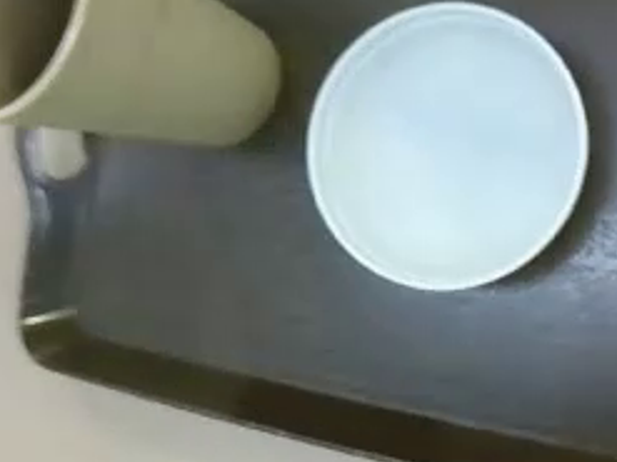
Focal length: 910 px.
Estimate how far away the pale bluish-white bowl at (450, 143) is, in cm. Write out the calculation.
Actual size ≈ 11.6 cm
Edges: (306, 146), (588, 146)
Size in pixels = 588 - 306 = 282 px
Depth = focal length * actual size / size in pixels = 910 * 11.6 / 282 = 37.4 cm
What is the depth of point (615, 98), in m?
0.382
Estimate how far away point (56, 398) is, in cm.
48.7
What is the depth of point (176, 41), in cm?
34.3
